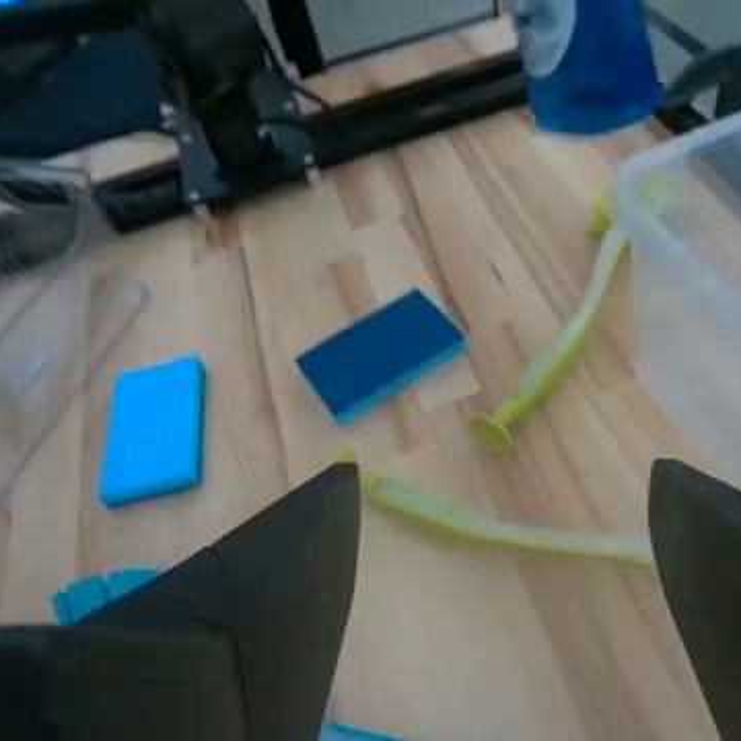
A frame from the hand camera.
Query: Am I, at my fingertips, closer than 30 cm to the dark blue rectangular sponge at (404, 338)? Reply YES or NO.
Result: NO
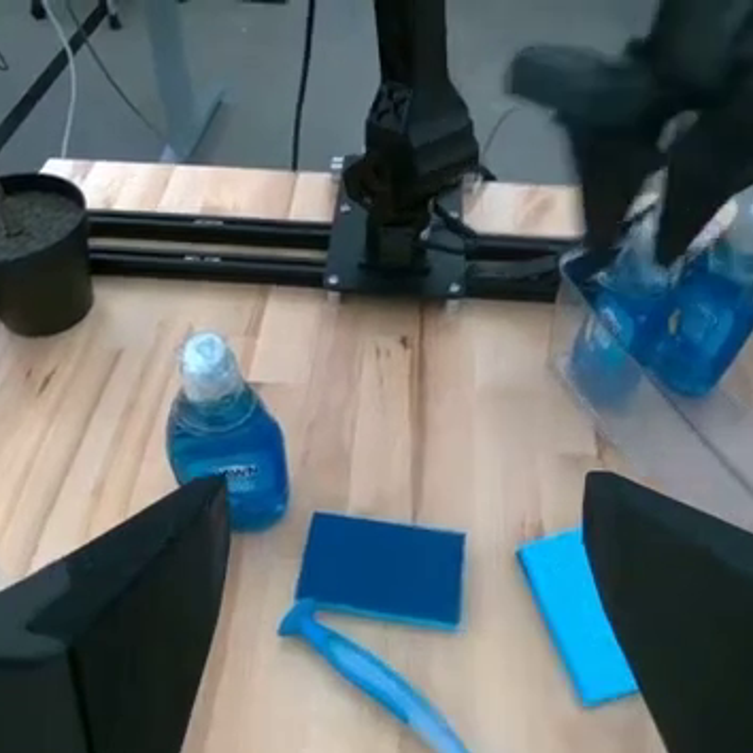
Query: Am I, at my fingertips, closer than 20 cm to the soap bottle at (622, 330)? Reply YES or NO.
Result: NO
